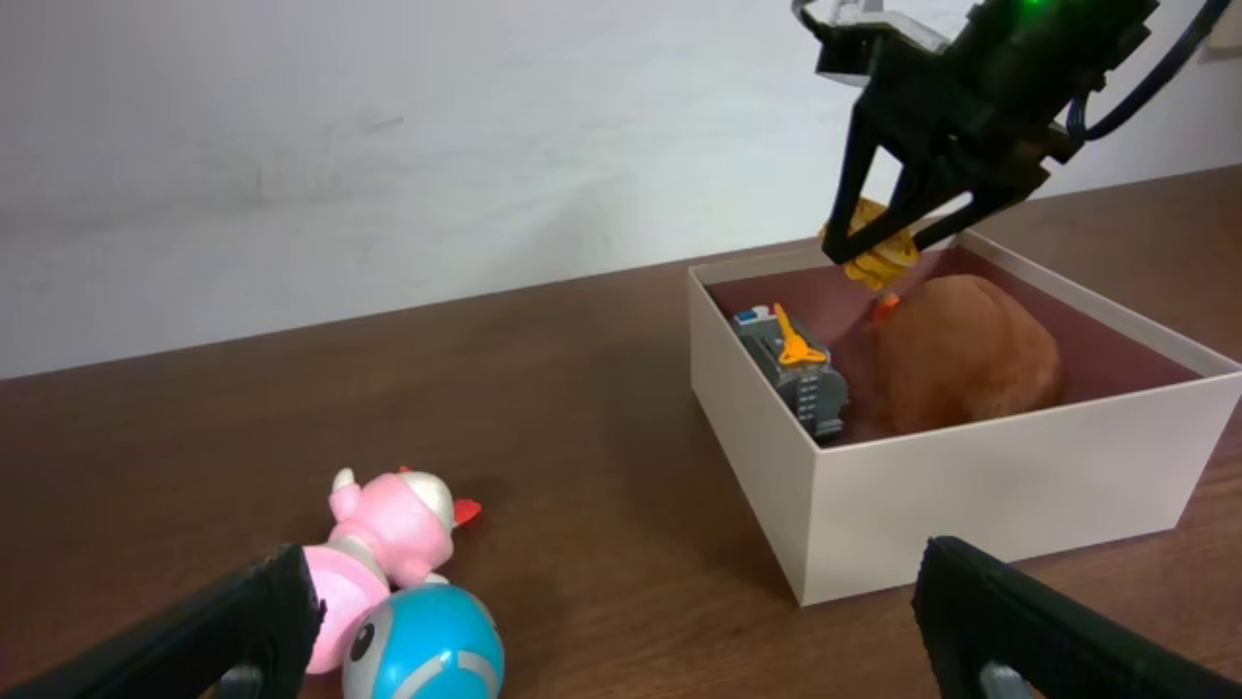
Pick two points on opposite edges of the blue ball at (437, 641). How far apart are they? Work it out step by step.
Real size ≈ 5.2 cm
Edge pixels: (354, 641), (499, 641)
Size in pixels = 499 − 354 = 145 px
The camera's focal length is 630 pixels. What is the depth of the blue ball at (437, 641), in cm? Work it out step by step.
Depth = focal length × real size ÷ size in pixels = 630 × 5.2 ÷ 145 = 22.6 cm
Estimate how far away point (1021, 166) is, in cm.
27.8
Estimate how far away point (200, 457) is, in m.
0.432
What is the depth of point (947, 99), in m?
0.266
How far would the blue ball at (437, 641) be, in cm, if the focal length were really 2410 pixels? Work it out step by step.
Depth = focal length × real size ÷ size in pixels = 2410 × 5.2 ÷ 145 = 86.4 cm
